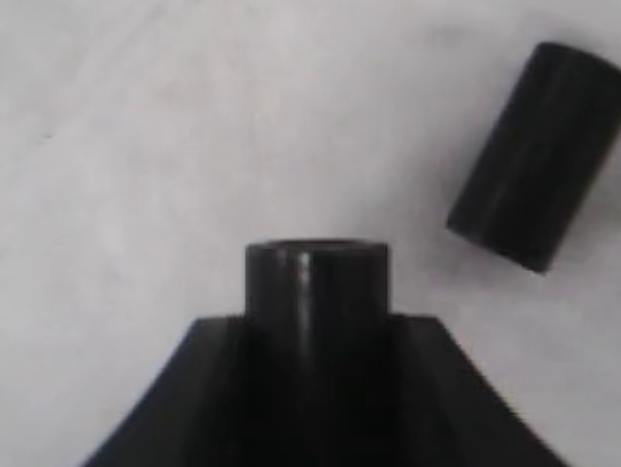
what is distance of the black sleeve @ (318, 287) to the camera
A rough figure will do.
The black sleeve @ (318, 287) lies at roughly 108mm from the camera.

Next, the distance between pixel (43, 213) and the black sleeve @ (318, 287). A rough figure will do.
Measured in 3D, the distance from pixel (43, 213) to the black sleeve @ (318, 287) is 69mm.

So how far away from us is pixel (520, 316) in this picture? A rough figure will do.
The picture puts pixel (520, 316) at a depth of 163mm.

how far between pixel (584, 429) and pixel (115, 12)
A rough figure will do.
Between pixel (584, 429) and pixel (115, 12), the distance is 104mm.

